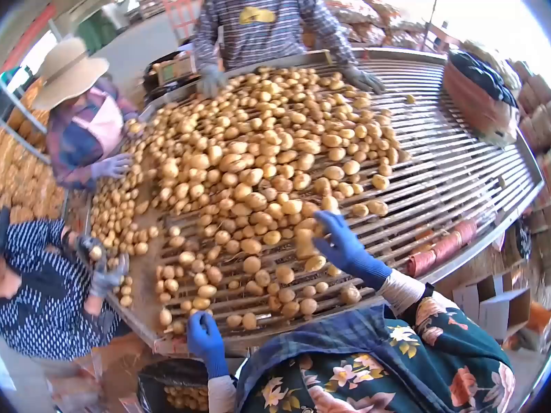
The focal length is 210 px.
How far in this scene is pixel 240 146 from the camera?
574 mm

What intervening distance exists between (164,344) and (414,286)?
24.05 inches

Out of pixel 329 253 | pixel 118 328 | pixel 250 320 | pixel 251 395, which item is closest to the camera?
pixel 251 395

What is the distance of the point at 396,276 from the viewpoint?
12.76 inches

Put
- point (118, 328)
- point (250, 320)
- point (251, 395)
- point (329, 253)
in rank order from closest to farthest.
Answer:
point (251, 395) → point (329, 253) → point (250, 320) → point (118, 328)

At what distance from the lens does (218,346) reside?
38.3 cm

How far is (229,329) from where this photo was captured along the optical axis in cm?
44.8

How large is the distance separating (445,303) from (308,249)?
32.4 cm

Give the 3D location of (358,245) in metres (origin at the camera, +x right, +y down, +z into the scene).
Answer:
(0.162, 0.076, 0.384)

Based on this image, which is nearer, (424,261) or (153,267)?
(424,261)

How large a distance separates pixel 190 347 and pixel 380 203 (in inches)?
23.34

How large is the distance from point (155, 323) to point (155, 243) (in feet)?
0.817

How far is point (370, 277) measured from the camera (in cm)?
34.5

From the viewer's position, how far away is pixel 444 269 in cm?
39.0

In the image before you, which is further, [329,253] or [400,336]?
[329,253]

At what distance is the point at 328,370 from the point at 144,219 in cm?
66.8

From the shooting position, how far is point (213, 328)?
1.329 ft

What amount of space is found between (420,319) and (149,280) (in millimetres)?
683

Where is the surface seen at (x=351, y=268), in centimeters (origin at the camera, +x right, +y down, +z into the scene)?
(14.2, 11.6, 36.5)

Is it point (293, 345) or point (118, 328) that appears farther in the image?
point (118, 328)

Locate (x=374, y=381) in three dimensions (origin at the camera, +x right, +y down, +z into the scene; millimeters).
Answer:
(94, 162, 129)

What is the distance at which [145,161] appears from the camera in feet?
2.240

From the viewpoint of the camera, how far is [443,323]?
16.9 cm
